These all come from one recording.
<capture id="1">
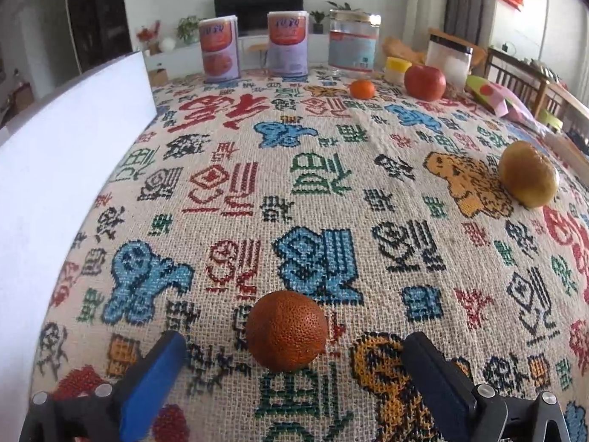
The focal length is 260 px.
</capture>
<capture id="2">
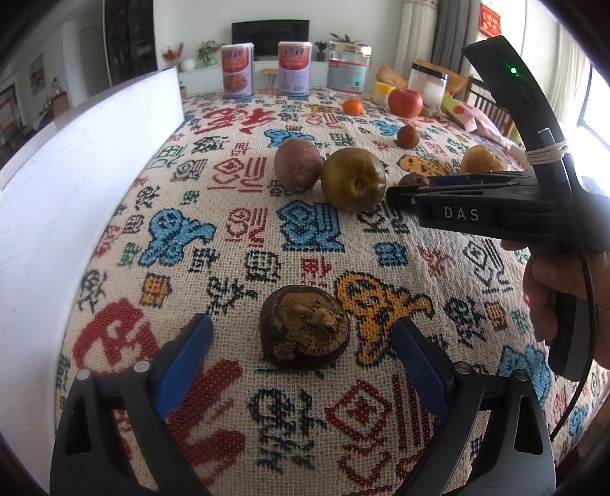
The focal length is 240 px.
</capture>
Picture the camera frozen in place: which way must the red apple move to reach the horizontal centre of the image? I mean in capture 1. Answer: left
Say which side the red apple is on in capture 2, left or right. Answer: right
